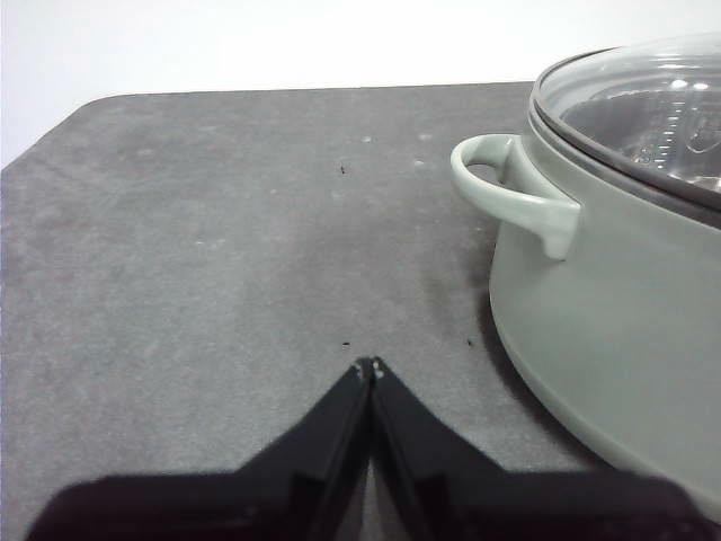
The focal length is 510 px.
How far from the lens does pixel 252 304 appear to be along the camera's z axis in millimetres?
333

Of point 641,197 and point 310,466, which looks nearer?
point 310,466

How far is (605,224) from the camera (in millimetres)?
177

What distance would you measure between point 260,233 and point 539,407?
245mm

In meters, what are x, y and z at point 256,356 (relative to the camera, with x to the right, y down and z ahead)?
(-0.065, 0.049, 0.295)

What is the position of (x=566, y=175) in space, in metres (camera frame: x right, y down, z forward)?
(0.074, -0.036, 0.192)

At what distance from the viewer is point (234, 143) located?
561 millimetres

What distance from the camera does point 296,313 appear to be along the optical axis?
32.5 centimetres

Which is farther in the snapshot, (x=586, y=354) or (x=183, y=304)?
(x=183, y=304)

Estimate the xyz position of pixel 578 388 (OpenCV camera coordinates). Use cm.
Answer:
(8.7, 4.9, 21.3)

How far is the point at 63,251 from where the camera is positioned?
387 millimetres

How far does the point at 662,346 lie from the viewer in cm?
17.5

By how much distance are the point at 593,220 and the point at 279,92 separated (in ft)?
1.993

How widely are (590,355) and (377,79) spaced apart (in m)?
0.620

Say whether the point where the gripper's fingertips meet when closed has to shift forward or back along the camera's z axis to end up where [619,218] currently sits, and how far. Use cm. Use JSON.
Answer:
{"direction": "forward", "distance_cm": 4.0}

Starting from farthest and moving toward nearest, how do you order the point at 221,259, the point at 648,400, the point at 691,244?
the point at 221,259 → the point at 648,400 → the point at 691,244

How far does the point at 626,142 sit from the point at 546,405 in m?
0.164

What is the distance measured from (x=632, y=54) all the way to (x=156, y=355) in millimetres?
322

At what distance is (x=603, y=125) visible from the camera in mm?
287

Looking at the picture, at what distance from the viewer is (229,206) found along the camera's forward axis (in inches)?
17.44

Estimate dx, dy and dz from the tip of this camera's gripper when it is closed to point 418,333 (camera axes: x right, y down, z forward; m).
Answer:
(0.030, 0.011, 0.176)

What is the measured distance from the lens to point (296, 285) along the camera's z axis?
0.349 metres

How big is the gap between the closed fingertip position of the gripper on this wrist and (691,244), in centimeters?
10.6

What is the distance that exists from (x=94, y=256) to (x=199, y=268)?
8.5 cm

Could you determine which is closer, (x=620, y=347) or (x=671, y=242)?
(x=671, y=242)

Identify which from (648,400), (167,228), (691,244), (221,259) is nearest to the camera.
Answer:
(691,244)

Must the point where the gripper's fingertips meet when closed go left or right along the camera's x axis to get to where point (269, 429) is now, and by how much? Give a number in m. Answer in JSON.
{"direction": "left", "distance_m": 0.049}
